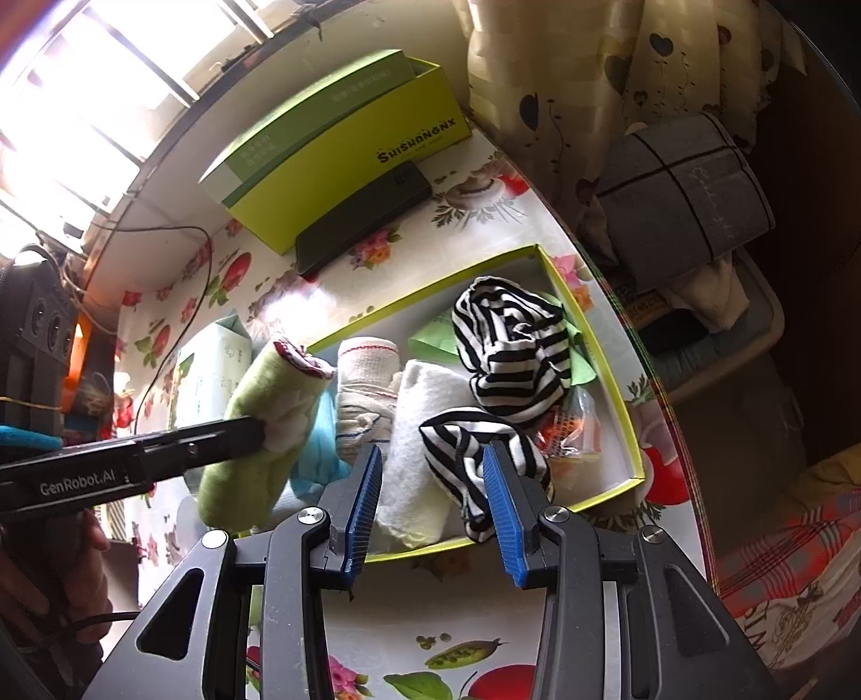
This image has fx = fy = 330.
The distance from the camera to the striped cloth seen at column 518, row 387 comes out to 156mm.
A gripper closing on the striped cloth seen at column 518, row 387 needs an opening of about 63mm.
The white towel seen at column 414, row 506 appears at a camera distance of 167mm.
